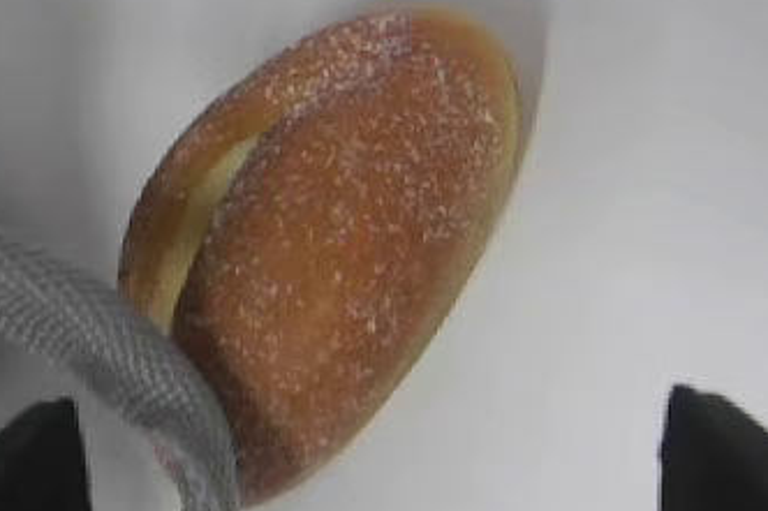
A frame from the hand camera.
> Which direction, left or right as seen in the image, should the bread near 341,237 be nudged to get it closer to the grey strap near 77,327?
Left.
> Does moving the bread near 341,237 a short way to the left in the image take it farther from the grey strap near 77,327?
No.
